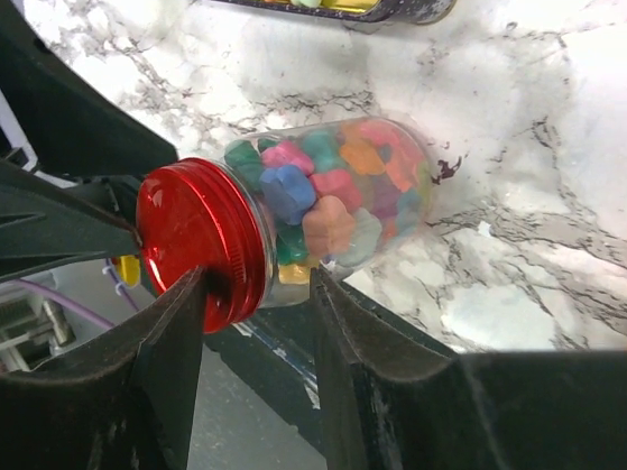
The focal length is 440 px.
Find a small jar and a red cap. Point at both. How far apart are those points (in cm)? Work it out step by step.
Small jar: at (302, 199), depth ≈ 16.0 cm
Red cap: at (195, 215), depth ≈ 14.5 cm
Offset in the image plane ≈ 3.6 cm
Depth offset = 16.0 - 14.5 = 1.5 cm
Straight-line distance = √(offset in the image plane² + depth offset²) = √(3.6² + 1.5²) = 3.9 cm
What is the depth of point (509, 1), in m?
0.179
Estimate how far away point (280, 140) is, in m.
0.179
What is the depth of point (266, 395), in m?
0.376
